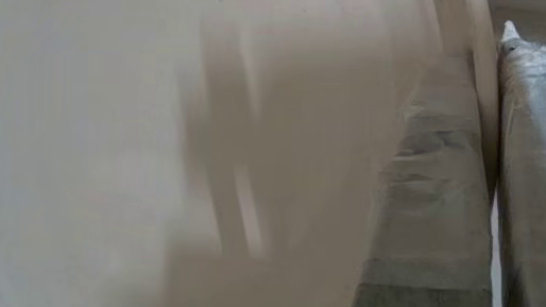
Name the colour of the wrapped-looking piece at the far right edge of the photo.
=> Silvery grey
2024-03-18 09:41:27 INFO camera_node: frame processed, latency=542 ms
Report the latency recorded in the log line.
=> 542 ms
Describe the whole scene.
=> A pale, blurry surface fills most of the view, with soft brownish shadows or reflections across its middle. On the right are two long grey pieces with wrinkled coverings, which look like the gripper's fingers. Few details are clear, and nothing is plainly identifiable on the pale surface.
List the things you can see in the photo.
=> A pale, blurry surface with brownish shadows and two grey, wrinkled, wrapped-looking pieces on the right.
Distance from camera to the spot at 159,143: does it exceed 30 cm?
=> nope
